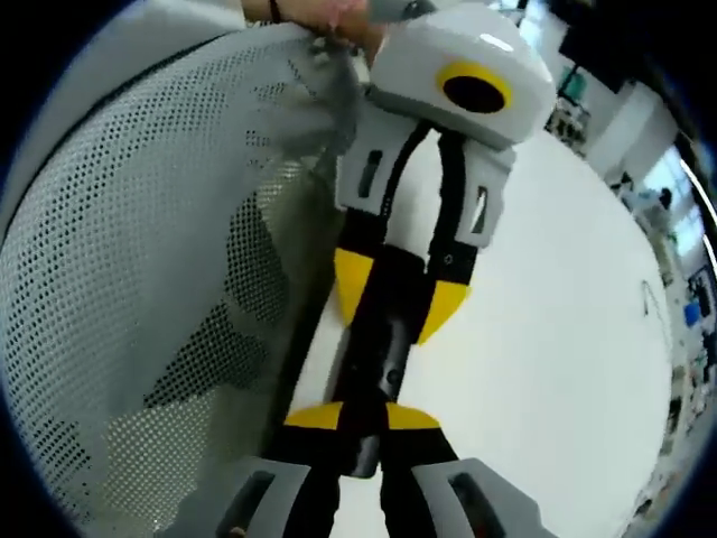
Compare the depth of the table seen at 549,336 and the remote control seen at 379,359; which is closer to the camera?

the remote control

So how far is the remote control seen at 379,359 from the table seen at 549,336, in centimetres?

17.1 cm

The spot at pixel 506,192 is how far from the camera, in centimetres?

23.0 cm

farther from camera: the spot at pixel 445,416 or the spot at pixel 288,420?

the spot at pixel 445,416

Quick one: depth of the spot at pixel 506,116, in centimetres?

6.5 cm

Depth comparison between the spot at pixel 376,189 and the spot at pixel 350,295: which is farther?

the spot at pixel 350,295

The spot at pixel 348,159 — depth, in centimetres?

10.7 cm

